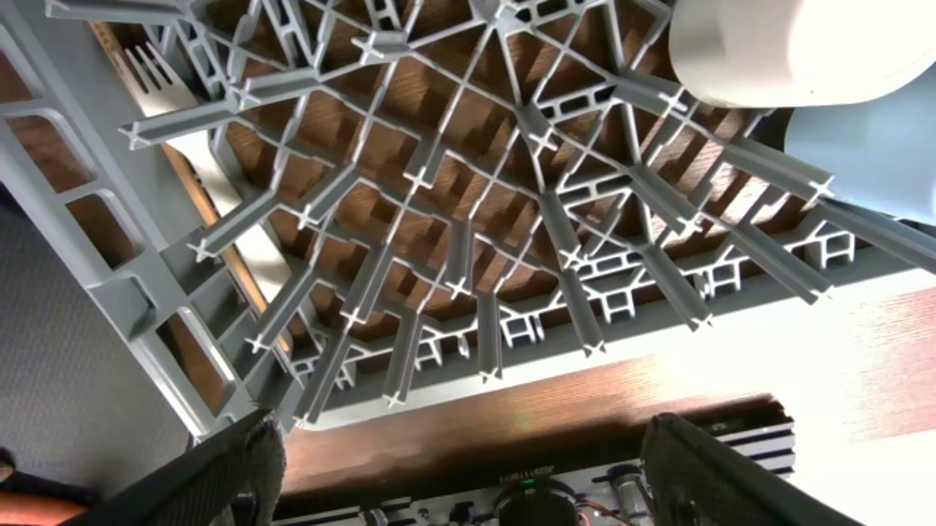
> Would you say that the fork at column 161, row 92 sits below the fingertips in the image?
No.
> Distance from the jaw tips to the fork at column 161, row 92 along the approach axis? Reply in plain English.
Only counting the approach direction, the fork at column 161, row 92 is forward of the fingertip plane by 7 in.
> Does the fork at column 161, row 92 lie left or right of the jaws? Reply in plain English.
With respect to the fingers, the fork at column 161, row 92 is located on the left.
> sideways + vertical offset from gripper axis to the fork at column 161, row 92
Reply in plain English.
In the gripper's frame, pointing the fingers straight at the fork at column 161, row 92 calls for a shift of 6 in left and 2 in up.
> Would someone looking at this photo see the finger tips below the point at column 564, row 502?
No.
